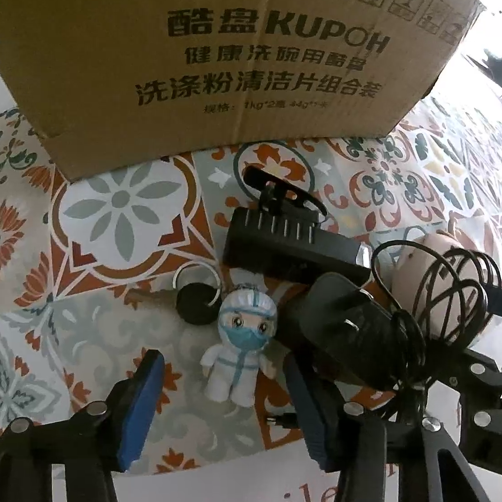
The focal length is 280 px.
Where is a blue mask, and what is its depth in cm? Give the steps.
Pixel: (246, 338)
Edges: (228, 339), (269, 339)
Size in the image = 269 - 228 = 41 px
Physical size ≈ 1.7 cm
Depth = focal length × physical size / size in the image = 280 × 1.7 / 41 = 11.6 cm
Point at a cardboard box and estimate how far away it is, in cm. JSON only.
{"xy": [121, 71], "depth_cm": 8.0}
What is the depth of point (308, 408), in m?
0.08
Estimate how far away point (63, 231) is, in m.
0.14
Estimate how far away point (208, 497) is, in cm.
11.4
